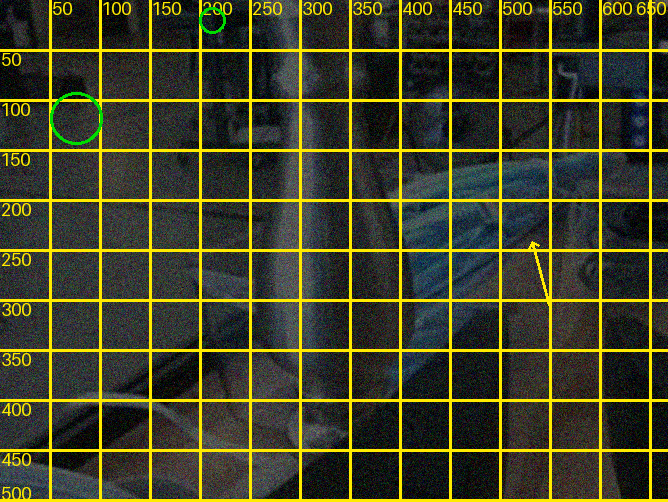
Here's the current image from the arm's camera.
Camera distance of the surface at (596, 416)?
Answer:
Roughly 37.0 cm.
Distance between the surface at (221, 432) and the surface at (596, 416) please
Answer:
Roughly 19.2 cm in a straight line.
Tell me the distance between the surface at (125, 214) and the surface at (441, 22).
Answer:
171.7 cm
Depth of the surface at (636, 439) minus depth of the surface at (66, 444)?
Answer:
Close to -30.5 cm.
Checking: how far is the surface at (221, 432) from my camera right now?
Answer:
41.2 cm from the camera.
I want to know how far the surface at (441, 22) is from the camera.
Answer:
369.2 cm from the camera.
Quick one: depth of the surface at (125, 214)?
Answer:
344.8 cm, roughly.
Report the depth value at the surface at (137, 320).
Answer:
Close to 249.3 cm.
